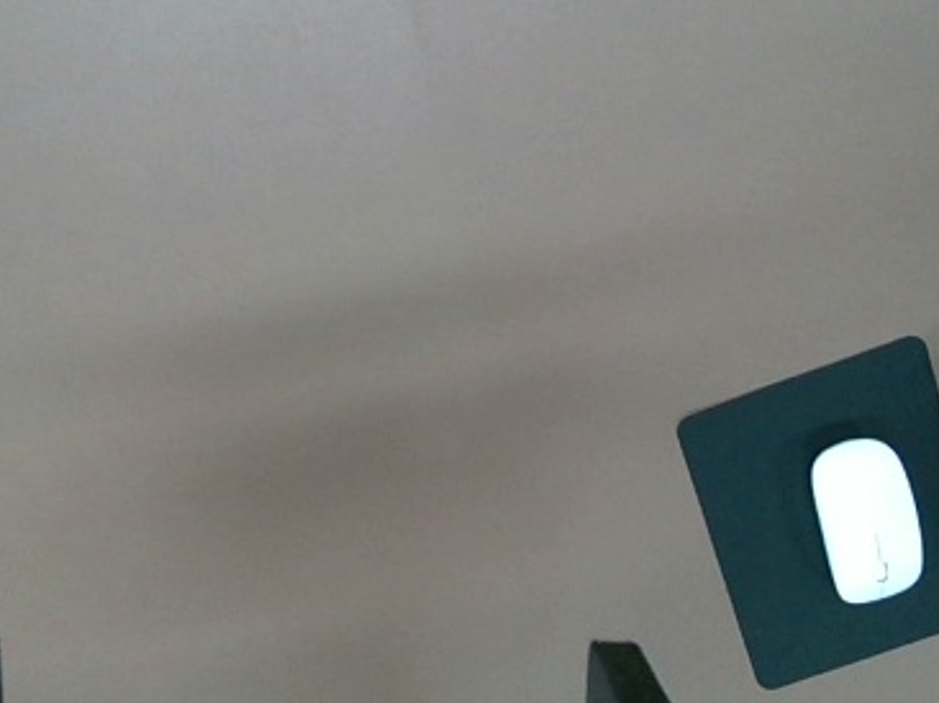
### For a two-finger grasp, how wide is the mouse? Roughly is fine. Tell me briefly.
Probably around 6cm.

